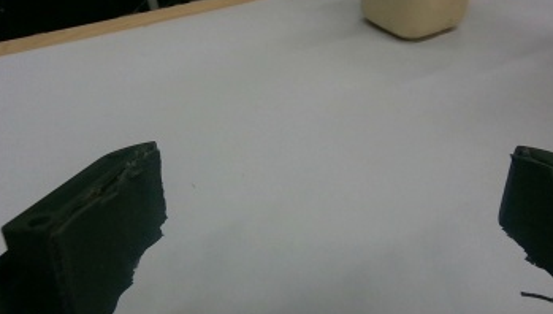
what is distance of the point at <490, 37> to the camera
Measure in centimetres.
Its depth is about 30.7 centimetres.
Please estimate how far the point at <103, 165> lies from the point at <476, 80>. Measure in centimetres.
Around 27.2 centimetres.
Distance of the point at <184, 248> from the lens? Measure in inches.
Its depth is about 6.7 inches.
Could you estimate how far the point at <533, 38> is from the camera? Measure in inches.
11.9 inches from the camera.
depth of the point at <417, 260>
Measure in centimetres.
It's 15.6 centimetres away.
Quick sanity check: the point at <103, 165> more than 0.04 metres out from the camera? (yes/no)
yes
